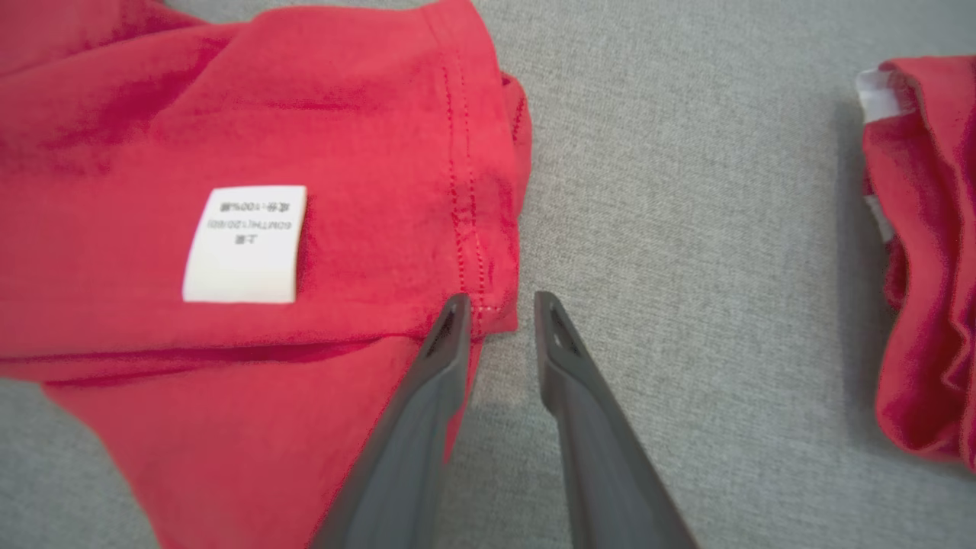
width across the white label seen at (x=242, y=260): 1 inch.
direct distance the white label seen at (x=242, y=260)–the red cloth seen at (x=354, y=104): 2 inches.
